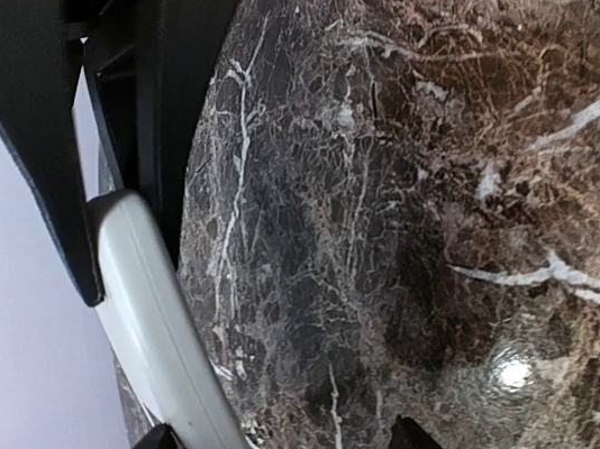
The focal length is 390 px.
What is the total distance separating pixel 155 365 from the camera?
7.9 cm

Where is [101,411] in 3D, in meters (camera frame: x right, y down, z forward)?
(-0.368, 0.350, 0.596)

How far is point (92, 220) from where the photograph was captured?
7.7cm

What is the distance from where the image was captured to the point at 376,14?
0.551 ft

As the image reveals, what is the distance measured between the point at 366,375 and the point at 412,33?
173 mm

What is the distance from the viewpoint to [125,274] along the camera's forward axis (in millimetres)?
77

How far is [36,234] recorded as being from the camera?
49.1 centimetres

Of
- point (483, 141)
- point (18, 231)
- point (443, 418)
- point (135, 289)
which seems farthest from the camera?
point (18, 231)

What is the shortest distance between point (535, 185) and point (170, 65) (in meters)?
0.130

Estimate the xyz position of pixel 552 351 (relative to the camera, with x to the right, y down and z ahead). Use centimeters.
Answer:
(10.1, 4.9, 12.5)

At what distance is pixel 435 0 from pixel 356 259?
0.132 metres

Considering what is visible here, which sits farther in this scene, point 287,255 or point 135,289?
point 287,255

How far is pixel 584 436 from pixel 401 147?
0.496 ft

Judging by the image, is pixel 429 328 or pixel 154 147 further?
pixel 429 328

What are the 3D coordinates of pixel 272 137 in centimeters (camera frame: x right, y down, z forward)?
(-1.7, -5.3, 23.2)

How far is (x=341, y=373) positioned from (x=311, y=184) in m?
0.108

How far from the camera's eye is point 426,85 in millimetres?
156

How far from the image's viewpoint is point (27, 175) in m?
0.060

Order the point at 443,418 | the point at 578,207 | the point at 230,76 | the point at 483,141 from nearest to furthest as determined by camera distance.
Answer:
the point at 578,207 → the point at 483,141 → the point at 443,418 → the point at 230,76

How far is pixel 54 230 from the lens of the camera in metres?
0.068

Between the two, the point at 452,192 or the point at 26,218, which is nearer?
the point at 452,192

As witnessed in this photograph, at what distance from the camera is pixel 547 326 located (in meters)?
0.126

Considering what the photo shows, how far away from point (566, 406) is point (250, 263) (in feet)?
0.675
